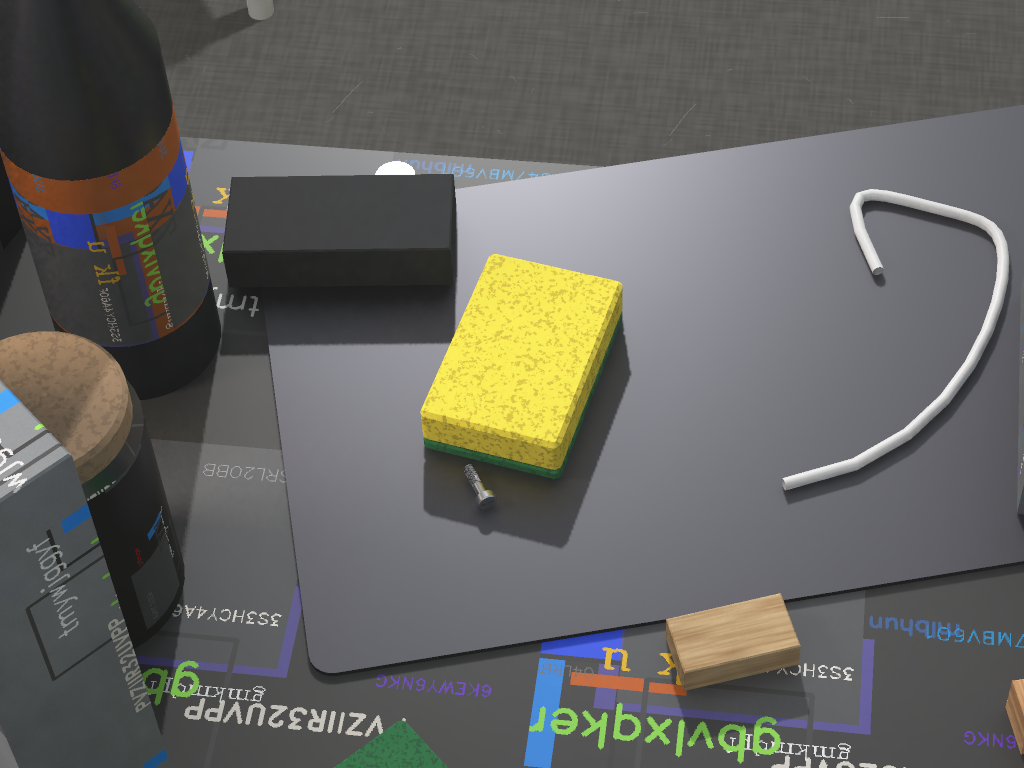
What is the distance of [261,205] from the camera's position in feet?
3.656

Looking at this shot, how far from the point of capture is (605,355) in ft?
3.533

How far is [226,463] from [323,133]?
137.6 cm

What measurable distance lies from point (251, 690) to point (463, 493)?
0.435ft

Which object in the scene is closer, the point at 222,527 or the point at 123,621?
the point at 123,621

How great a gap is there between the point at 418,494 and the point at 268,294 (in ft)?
0.465

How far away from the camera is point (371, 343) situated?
3.588ft

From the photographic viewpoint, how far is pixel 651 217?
3.727 ft

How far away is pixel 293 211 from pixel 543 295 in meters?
0.132

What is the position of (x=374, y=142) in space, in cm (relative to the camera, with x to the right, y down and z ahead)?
(-14.2, -24.9, 238.8)

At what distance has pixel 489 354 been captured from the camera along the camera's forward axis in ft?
3.455

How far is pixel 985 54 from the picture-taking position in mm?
2432

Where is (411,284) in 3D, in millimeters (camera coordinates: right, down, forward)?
(-48, -48, 1113)

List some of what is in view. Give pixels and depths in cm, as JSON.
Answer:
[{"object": "block", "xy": [732, 642], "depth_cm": 96.9}, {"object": "box", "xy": [340, 230], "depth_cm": 110.3}]

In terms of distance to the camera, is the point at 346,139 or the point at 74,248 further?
the point at 346,139

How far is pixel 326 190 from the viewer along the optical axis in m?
1.119

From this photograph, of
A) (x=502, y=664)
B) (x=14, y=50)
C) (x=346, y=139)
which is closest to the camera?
(x=14, y=50)

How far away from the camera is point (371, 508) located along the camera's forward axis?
1.035 meters
